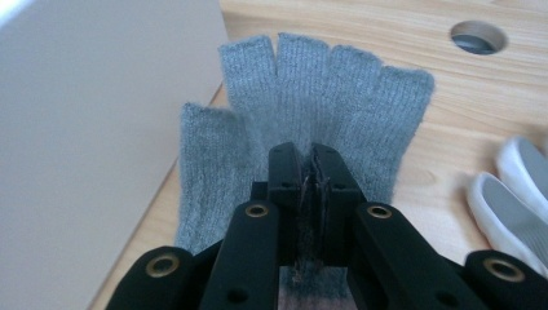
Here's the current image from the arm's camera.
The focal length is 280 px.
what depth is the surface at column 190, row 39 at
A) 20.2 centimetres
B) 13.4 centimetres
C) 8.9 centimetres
A
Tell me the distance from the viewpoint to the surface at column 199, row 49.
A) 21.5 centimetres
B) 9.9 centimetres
A
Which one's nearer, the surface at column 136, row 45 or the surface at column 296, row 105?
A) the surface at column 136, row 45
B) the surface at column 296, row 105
B
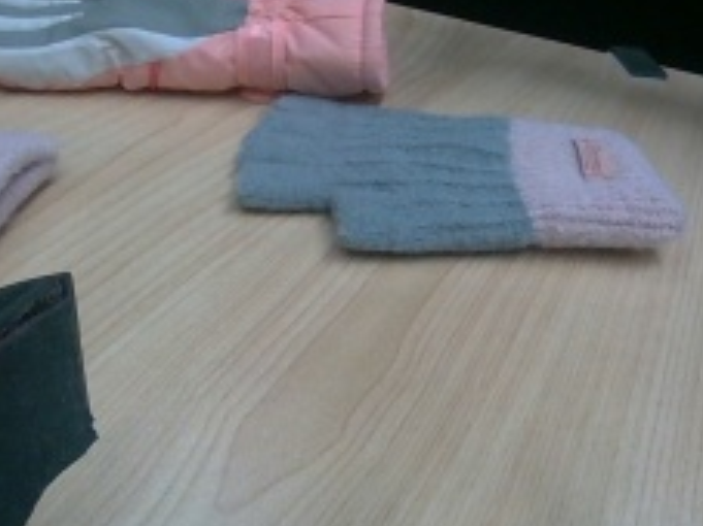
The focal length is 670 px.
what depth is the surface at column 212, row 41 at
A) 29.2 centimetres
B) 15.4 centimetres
A
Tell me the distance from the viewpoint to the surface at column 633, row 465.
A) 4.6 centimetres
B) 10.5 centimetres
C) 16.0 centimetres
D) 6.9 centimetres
C
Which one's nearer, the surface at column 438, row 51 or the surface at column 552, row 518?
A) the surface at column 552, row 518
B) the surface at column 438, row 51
A
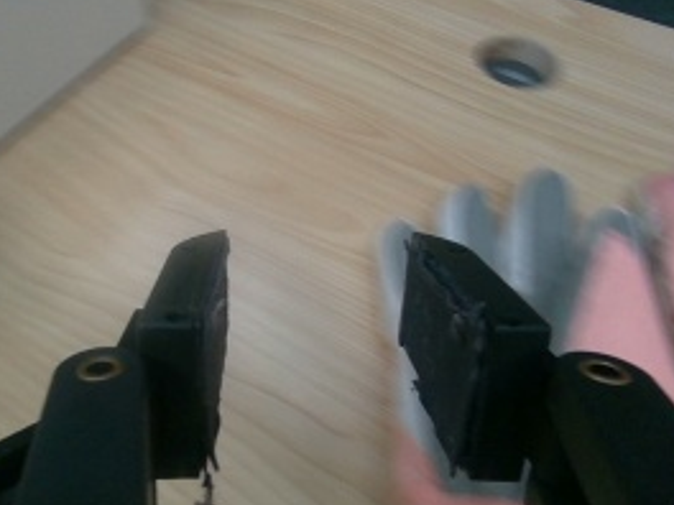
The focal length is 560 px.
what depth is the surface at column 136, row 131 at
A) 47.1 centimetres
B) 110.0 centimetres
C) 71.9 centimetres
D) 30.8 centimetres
D
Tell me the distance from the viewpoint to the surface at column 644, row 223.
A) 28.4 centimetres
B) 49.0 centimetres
A
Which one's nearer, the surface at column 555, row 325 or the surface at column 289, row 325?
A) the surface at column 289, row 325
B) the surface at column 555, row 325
B
